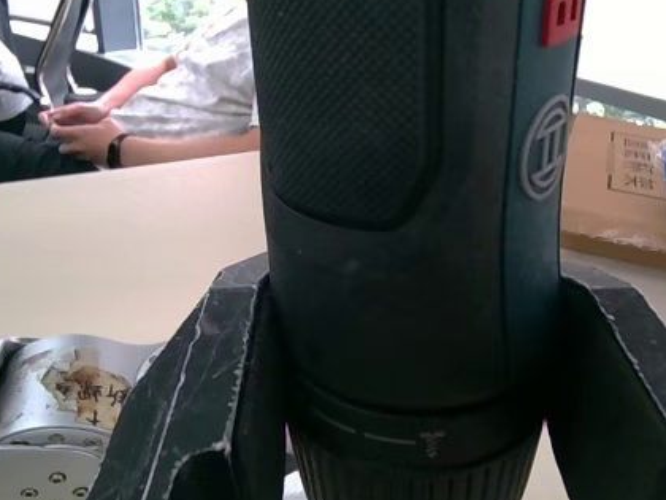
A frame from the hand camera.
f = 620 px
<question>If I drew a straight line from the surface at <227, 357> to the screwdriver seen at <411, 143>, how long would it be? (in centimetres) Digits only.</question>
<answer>2.9</answer>
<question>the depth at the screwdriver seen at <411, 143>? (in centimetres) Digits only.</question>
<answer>5.9</answer>
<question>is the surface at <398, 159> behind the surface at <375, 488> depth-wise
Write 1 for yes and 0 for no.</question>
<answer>0</answer>
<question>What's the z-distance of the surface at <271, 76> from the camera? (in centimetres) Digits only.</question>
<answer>6.5</answer>
